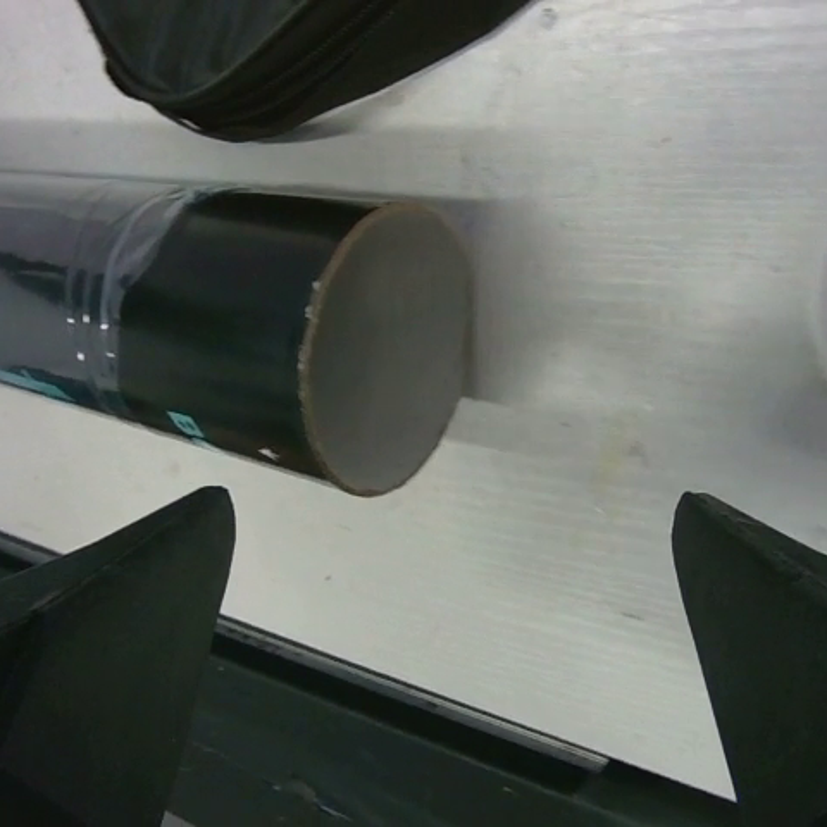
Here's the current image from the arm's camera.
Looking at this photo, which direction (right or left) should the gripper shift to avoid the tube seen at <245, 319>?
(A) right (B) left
A
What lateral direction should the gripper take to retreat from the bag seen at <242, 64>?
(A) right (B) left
A
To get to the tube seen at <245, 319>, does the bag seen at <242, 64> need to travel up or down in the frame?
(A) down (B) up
A
